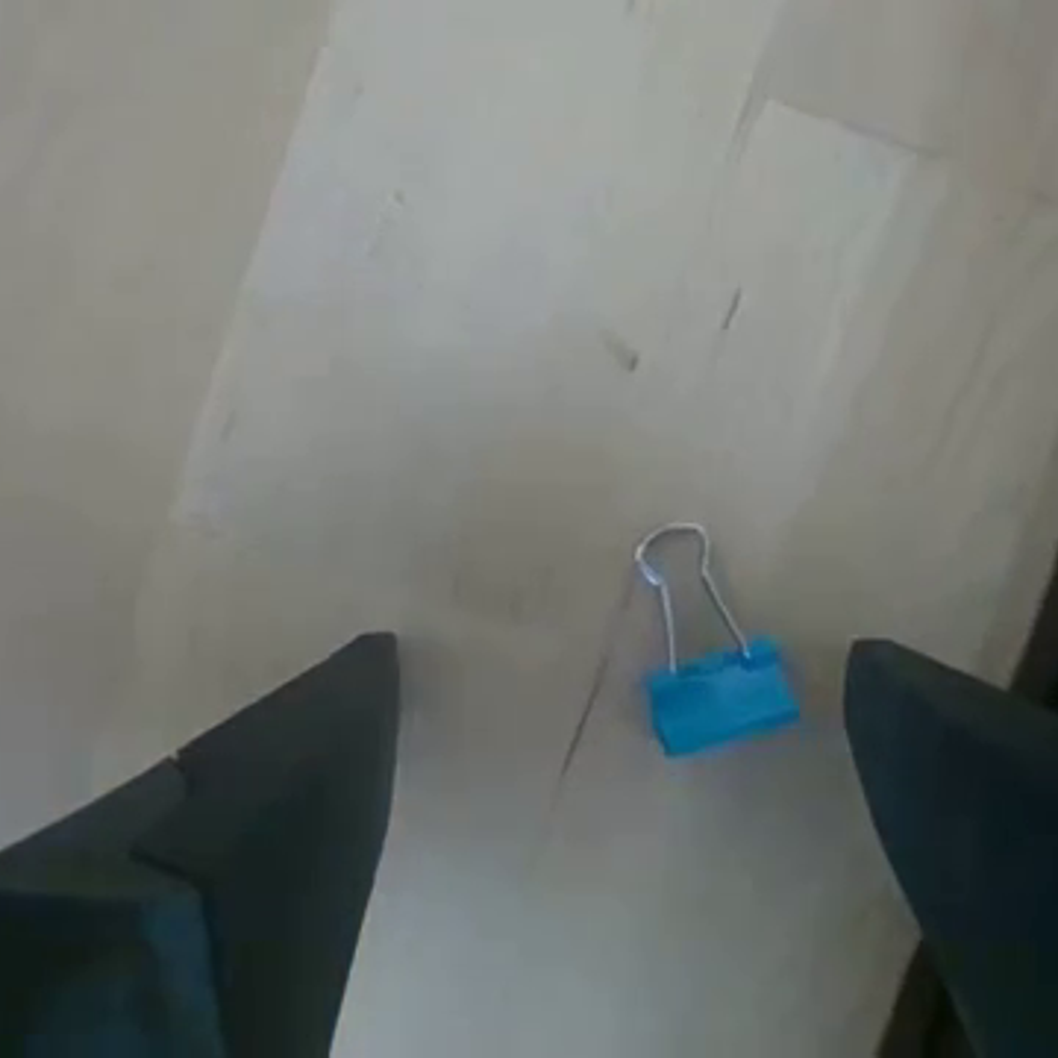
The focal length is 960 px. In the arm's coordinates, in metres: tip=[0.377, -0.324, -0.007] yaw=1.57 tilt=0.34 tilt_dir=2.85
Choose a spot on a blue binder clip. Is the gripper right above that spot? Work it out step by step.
Blue binder clip: pixel (709, 692)
Going straight down, the gripper lands at: (604, 685)
Error right in the image ≈ 0.010 m
Error up in the image ≈ 0.001 m
Image right, in the arm's axes = (cos(yaw), sin(yaw)) = (cos(1.57), sin(1.57)) = (0.001, 1.000)
Image up, in the arm's axes = (-sin(yaw), cos(yaw)) = (-1.000, 0.001)
Move = error right × image right + error up × image up = 0.010 × (0.001, 1.000) + 0.001 × (-1.000, 0.001) = (-0.001, 0.010) m
Target = tip + move = (0.377, -0.324) + (-0.001, 0.010) = (0.376, -0.314) m
Length of the move = √((-0.001)² + 0.010²) = 0.010 m
Lined up (within 0.02 m)? 0.010 < 0.02, so yes
